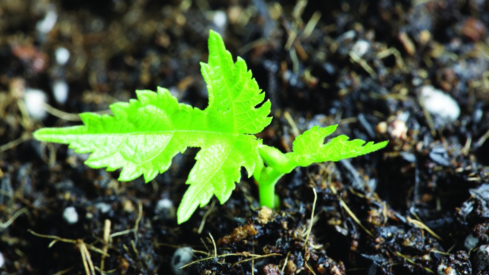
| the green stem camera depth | 0.063 m. |
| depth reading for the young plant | 0.060 m. |
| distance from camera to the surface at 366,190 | 0.068 m. |
